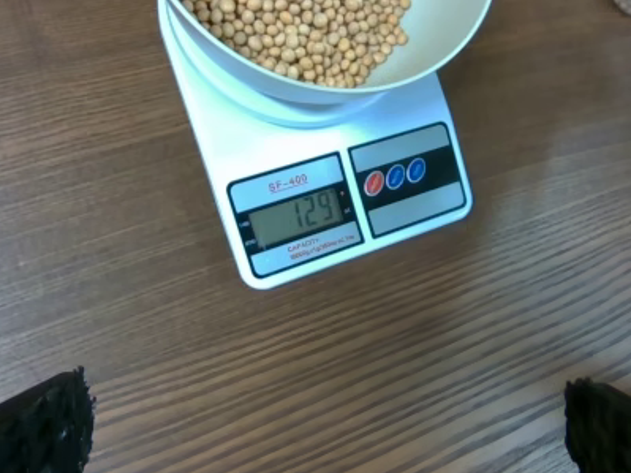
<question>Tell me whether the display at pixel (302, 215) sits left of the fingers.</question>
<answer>Yes.</answer>
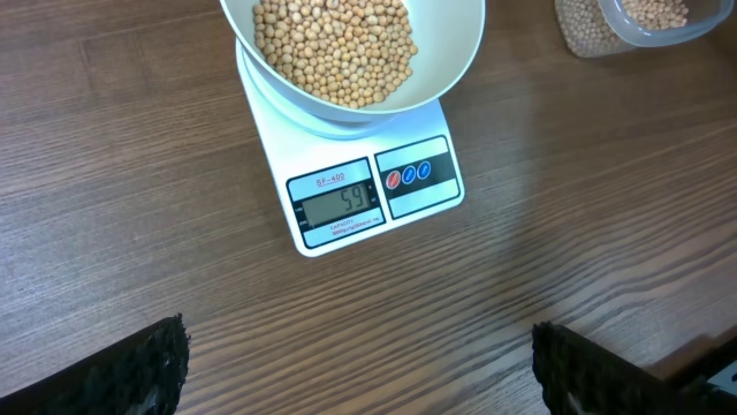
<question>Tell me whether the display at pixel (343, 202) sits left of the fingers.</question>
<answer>Yes.</answer>
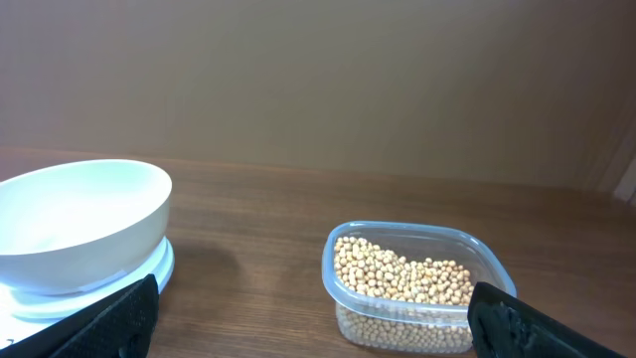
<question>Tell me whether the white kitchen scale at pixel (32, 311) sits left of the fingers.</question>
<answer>Yes.</answer>
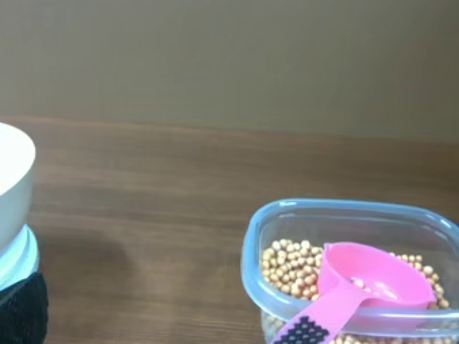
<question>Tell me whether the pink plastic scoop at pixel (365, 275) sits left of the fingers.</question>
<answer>No.</answer>
